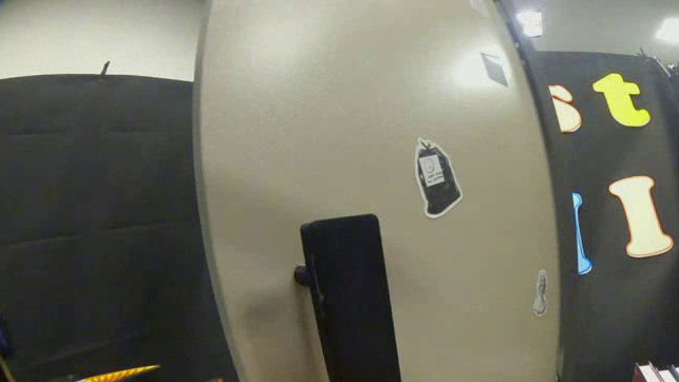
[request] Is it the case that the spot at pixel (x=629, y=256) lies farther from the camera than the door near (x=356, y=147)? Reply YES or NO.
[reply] YES
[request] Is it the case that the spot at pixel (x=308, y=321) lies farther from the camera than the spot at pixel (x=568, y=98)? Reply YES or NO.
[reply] NO
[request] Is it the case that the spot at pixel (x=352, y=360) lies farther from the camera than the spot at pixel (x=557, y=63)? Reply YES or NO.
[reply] NO
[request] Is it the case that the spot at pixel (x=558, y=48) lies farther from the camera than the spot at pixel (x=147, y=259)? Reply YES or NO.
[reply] YES
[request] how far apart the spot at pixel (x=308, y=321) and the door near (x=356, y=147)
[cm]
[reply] The distance is about 9.1 centimeters.
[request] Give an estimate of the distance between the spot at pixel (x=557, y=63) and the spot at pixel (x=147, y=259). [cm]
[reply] 165.8 centimeters
